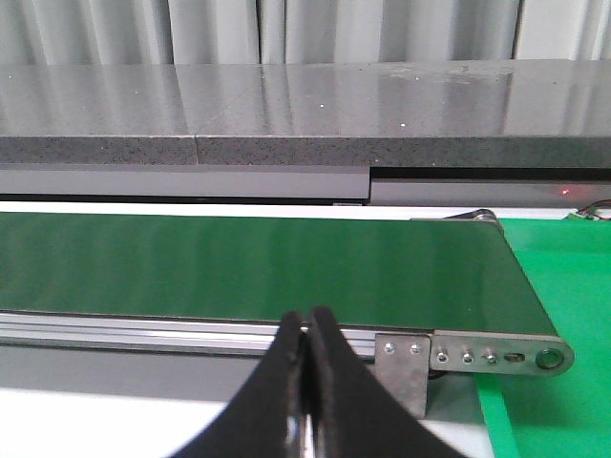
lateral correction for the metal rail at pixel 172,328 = Left.
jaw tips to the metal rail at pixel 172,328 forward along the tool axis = 16.7cm.
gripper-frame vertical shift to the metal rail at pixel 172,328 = Down by 10.6cm.
